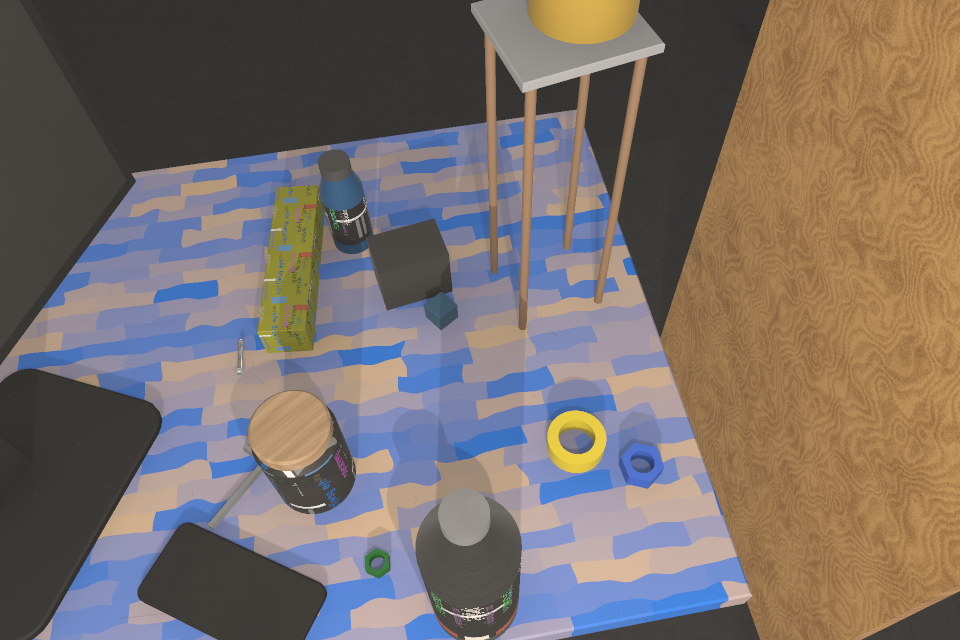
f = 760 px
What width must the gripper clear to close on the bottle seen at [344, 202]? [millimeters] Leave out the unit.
42
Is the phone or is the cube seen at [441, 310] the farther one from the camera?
cube
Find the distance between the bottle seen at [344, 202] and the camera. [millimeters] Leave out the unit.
739
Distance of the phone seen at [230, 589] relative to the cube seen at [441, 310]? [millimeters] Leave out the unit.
305
